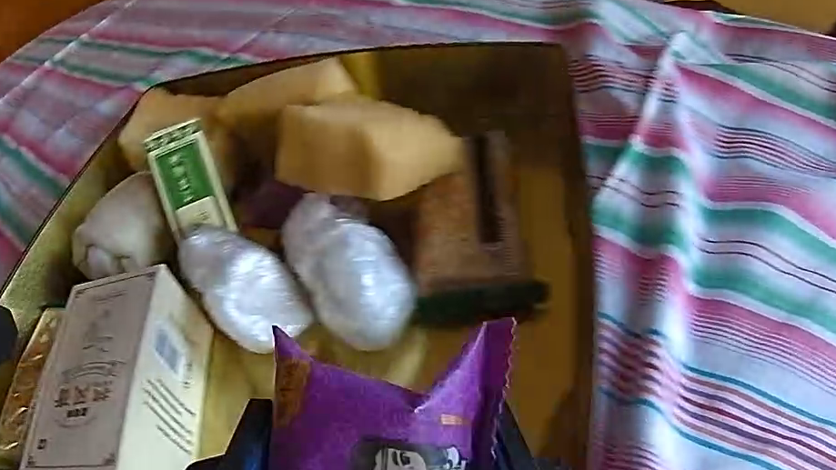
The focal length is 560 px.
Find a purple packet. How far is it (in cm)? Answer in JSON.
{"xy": [370, 459], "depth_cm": 9.5}
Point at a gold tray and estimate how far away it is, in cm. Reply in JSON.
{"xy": [477, 85], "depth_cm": 30.9}
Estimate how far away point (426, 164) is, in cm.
24.9
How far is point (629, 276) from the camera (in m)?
0.234
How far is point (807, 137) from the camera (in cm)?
26.8
